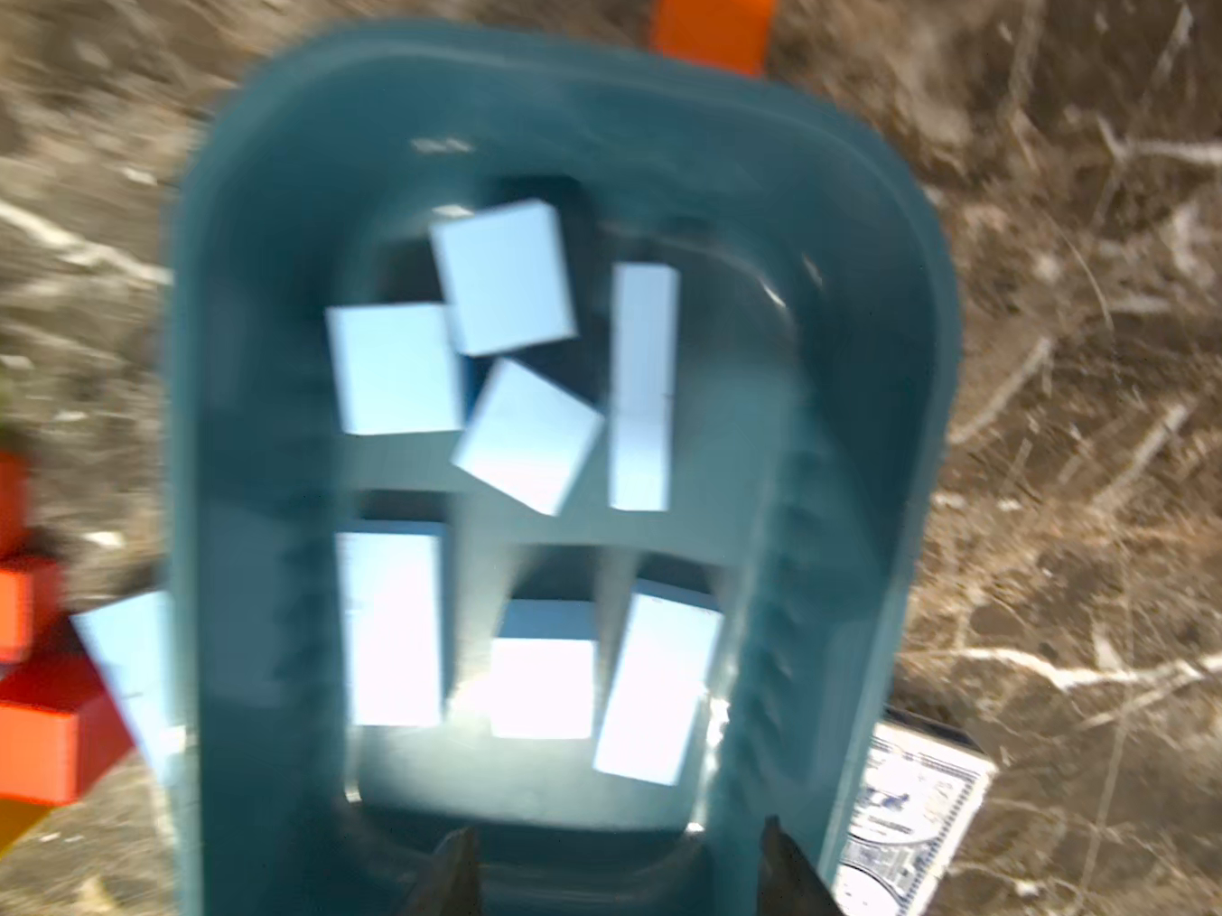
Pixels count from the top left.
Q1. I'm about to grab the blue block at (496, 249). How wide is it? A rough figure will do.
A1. Around 3 centimetres, I'd say.

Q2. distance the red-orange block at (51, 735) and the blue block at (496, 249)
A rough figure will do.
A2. About 19 centimetres, straight-line.

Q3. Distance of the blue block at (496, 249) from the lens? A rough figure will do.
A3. I'd say 15 centimetres.

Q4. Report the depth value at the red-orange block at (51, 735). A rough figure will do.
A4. 18 centimetres or so.

